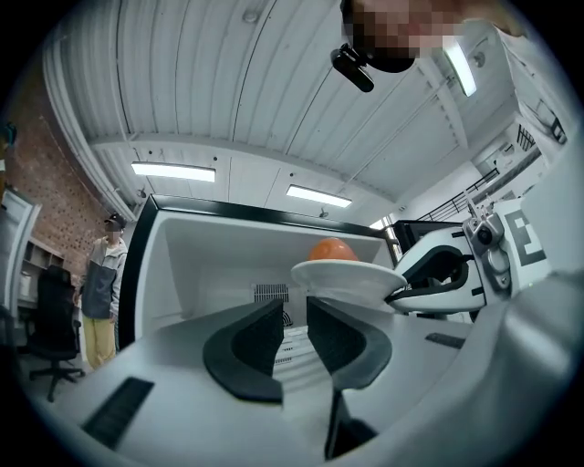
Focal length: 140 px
- Need to know if the food at [330, 249] is further from the camera than the spot at pixel [359, 196]. Reply YES or NO.
= NO
- hey which is further back, the spot at pixel [172, 178] or the spot at pixel [353, 241]
= spot at pixel [172, 178]
- Tell me the distance between the spot at pixel [359, 196] and the food at [330, 249]. Give it in metres. Leave out the unit.
= 3.08
- If you stretched a string from the spot at pixel [267, 212] straight to the spot at pixel [294, 209], how long would it be (metres)? Leave out the unit.
= 2.89
- Determine whether the spot at pixel [227, 132] or the spot at pixel [267, 212] is closer to the camera.
= spot at pixel [267, 212]
- Give me the depth of the spot at pixel [294, 209]. Give it in metres. Leave out the unit.
= 3.02
- Checking: how far is the spot at pixel [280, 108] from my camera right now (metres)? Leave out the unit.
= 1.19
- Roughly how far is the spot at pixel [172, 178] from the spot at pixel [280, 108] in the actual scene (metres)? Leave out the unit.
= 1.97
